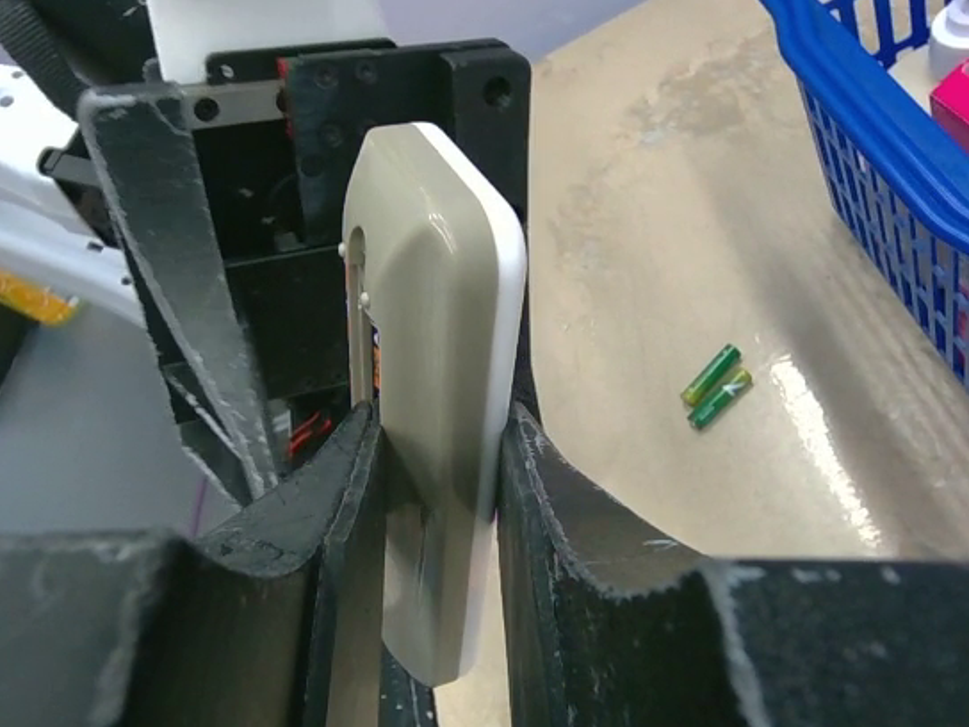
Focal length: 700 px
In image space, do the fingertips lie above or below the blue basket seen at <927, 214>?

In the image, the fingertips are below the blue basket seen at <927, 214>.

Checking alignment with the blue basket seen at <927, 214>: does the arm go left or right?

It's right for the blue basket seen at <927, 214>.

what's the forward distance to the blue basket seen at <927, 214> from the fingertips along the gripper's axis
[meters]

Something like 0.073 meters.

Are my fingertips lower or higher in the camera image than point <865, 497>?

In the camera image, the fingertips appear higher than point <865, 497>.

